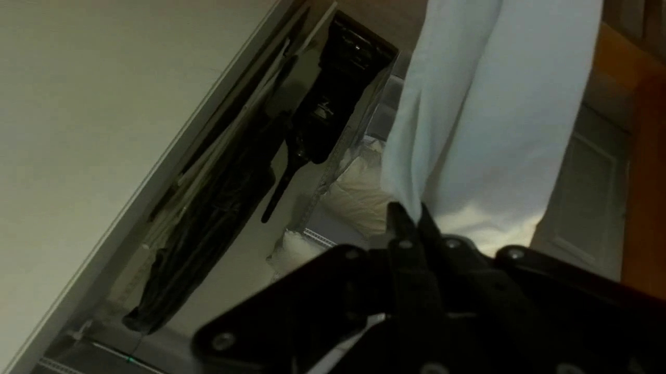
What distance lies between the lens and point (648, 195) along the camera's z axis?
1.811 ft

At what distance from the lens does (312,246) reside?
1433 mm

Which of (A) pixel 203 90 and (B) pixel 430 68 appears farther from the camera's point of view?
(A) pixel 203 90

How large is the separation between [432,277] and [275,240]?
1598 mm

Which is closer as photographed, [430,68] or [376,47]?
[430,68]

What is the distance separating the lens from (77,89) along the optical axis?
1006 millimetres

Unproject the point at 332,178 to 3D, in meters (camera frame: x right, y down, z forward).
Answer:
(-0.017, -0.044, 1.745)

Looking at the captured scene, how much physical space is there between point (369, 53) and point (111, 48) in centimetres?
130.8

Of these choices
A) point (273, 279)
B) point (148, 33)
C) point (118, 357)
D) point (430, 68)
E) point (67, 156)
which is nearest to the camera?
point (430, 68)

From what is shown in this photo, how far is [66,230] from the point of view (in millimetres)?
904

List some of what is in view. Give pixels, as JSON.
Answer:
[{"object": "pillow case", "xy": [515, 115]}]

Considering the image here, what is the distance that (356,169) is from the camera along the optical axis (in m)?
1.617

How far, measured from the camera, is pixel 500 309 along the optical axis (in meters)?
0.089

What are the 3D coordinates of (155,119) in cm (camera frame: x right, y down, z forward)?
(-50.4, -19.1, 106.7)

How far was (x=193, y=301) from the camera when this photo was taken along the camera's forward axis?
145.9 cm

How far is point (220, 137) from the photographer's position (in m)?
1.571

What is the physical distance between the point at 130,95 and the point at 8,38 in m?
0.312

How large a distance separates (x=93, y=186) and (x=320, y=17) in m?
1.543
